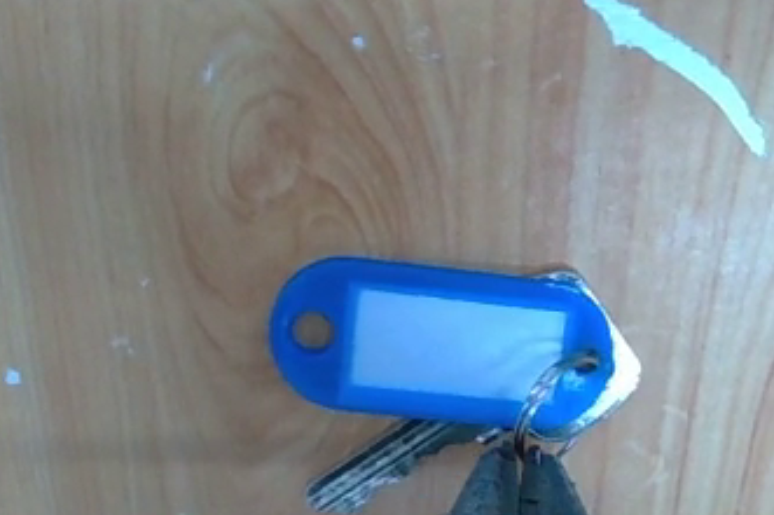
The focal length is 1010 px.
Question: Is the blue plastic tag narrow enough to fit between the fingers when they open to 40 millimeters?
Answer: yep

Question: quick one: in the image, would the silver key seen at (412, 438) go down or up to get to the blue plastic tag?
Answer: up

